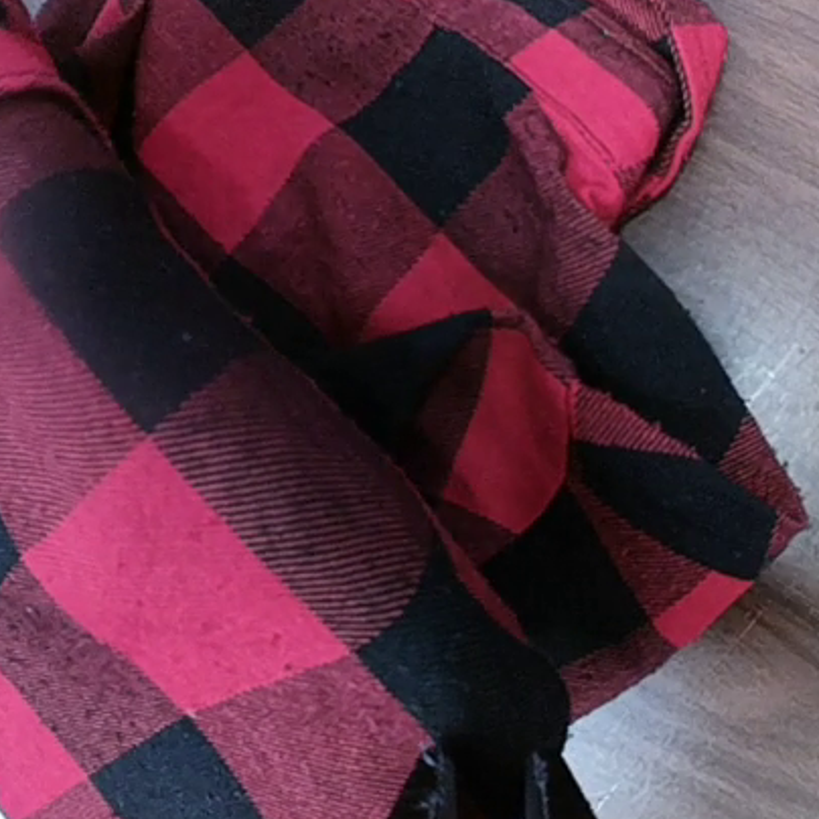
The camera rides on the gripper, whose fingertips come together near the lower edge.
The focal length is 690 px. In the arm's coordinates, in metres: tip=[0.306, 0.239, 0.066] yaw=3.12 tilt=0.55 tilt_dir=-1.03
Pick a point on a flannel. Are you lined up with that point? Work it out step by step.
Flannel: at (276, 438)
Spot straight below the gripper: (489, 783)
Error right in the picture ≈ -0.027 m
Error up in the picture ≈ 0.051 m
Picture right, in the arm's axes = (cos(yaw), sin(yaw)) = (cos(3.12), sin(3.12)) = (-1.000, 0.022)
Picture up, in the arm's axes = (-sin(yaw), cos(yaw)) = (-0.022, -1.000)
Move = error right · picture right + error up · picture up = -0.027 · (-1.000, 0.022) + 0.051 · (-0.022, -1.000) = (0.026, -0.052) m
New position = tip + move = (0.306, 0.239) + (0.026, -0.052) = (0.332, 0.187) m
Length of the move = √(0.026² + (-0.052)²) = 0.058 m
Lined up (within 0.02 m)? 0.058 ≥ 0.02, so no
